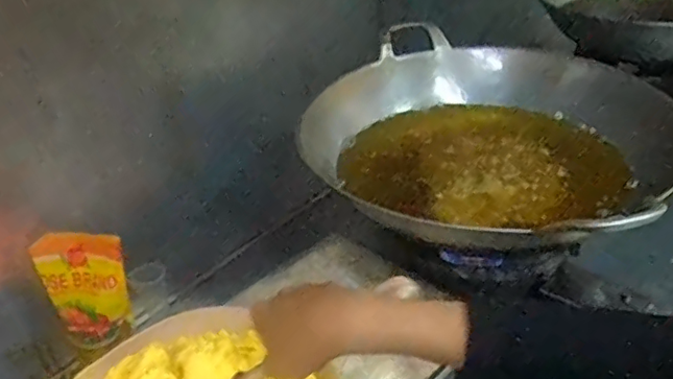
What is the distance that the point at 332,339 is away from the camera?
1.375ft

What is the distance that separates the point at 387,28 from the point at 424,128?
217mm

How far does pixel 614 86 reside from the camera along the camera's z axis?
0.959 m

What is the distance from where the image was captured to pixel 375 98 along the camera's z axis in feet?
3.549

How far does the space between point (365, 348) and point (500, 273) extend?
50.1cm

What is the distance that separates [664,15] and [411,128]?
0.605 m

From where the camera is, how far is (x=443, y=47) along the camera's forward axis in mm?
1117

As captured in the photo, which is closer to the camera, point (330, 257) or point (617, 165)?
point (330, 257)

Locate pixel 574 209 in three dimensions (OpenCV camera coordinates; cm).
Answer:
(32.8, 2.8, 84.2)

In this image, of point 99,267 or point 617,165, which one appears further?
point 617,165

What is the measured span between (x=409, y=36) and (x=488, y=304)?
522 mm

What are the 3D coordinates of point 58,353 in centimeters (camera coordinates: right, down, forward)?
(-43.4, 25.6, 91.8)

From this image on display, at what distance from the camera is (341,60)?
114.0cm

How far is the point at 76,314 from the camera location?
82.9cm

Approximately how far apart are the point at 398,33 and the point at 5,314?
0.816 m

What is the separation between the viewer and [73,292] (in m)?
0.820

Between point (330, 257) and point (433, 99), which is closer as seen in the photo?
point (330, 257)

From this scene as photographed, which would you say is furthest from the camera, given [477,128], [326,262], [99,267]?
[477,128]

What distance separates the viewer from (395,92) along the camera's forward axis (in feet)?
3.621

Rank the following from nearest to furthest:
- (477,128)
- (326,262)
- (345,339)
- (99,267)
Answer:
(345,339), (99,267), (326,262), (477,128)

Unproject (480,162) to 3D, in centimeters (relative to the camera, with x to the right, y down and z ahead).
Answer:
(22.4, -4.2, 94.3)

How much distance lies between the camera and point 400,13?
1.120 m

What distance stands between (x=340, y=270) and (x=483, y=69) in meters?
0.456
